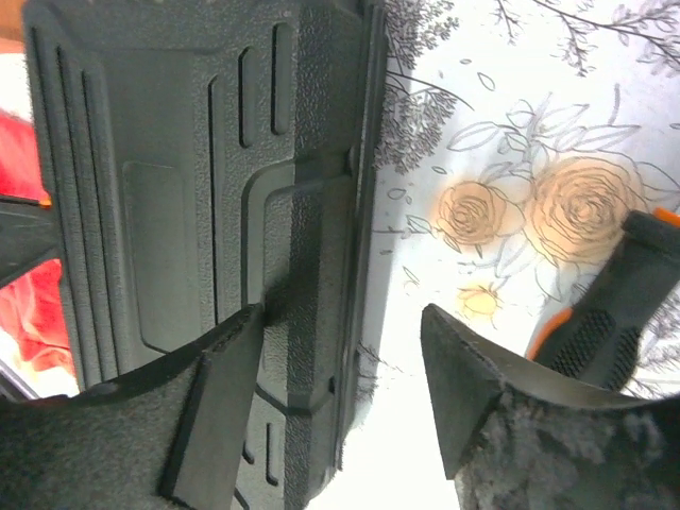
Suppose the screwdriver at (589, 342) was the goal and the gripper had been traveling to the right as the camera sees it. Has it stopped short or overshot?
stopped short
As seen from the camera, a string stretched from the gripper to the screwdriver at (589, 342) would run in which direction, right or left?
right
